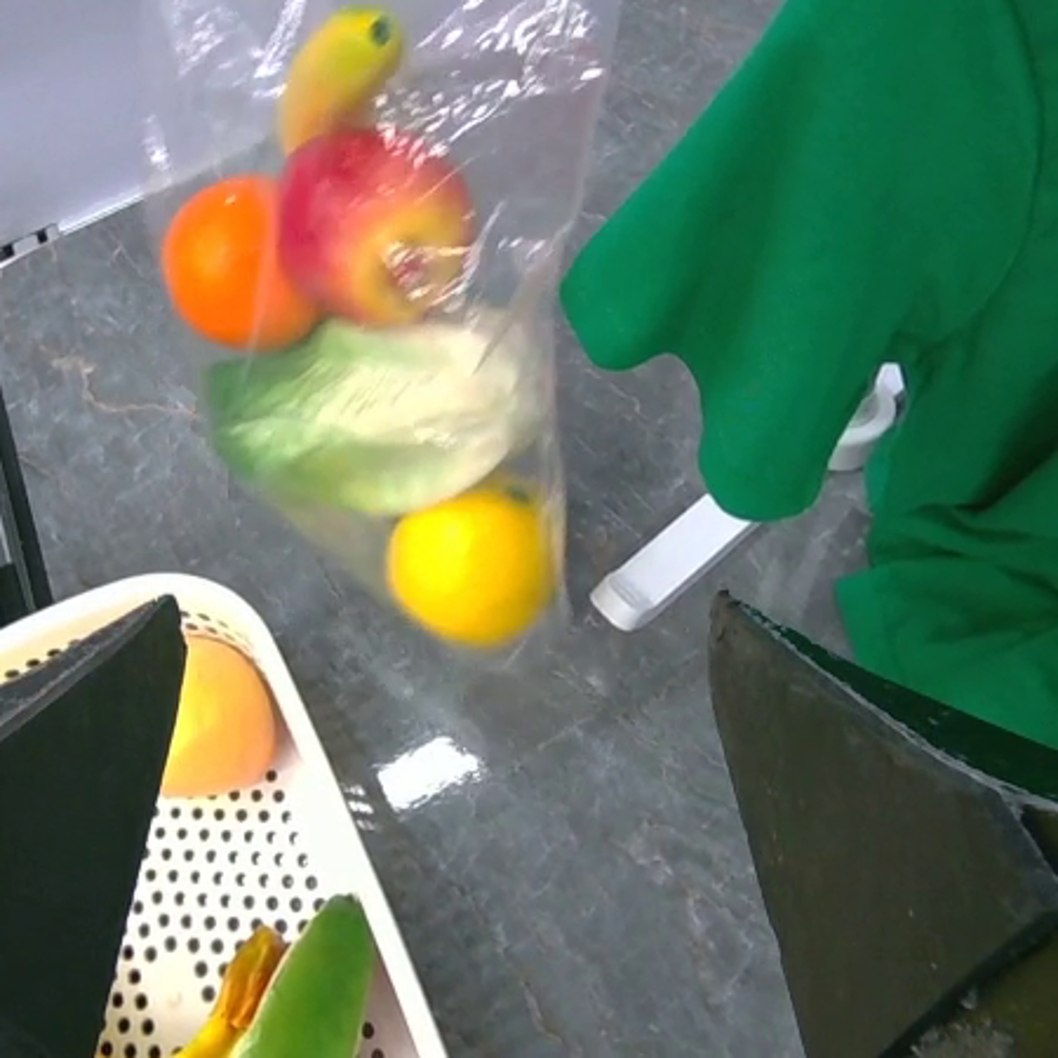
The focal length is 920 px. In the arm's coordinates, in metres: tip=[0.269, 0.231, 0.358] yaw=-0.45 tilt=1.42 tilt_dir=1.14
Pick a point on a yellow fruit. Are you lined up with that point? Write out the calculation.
Yellow fruit: at (469, 558)
Going straight down, the gripper lands at: (545, 910)
Error right in the picture ≈ -0.019 m
Error up in the picture ≈ 0.122 m
Picture right, in the arm's axes = (cos(yaw), sin(yaw)) = (cos(-0.45), sin(-0.45)) = (0.900, -0.435)
Picture up, in the arm's axes = (-sin(yaw), cos(yaw)) = (0.435, 0.900)
Move = error right × picture right + error up × picture up = -0.019 × (0.900, -0.435) + 0.122 × (0.435, 0.900) = (0.036, 0.118) m
Goal = tip + move = (0.269, 0.231) + (0.036, 0.118) = (0.305, 0.349) m
Distance to move = √(0.036² + 0.118²) = 0.123 m
Lined up (within 0.02 m)? 0.123 ≥ 0.02, so no
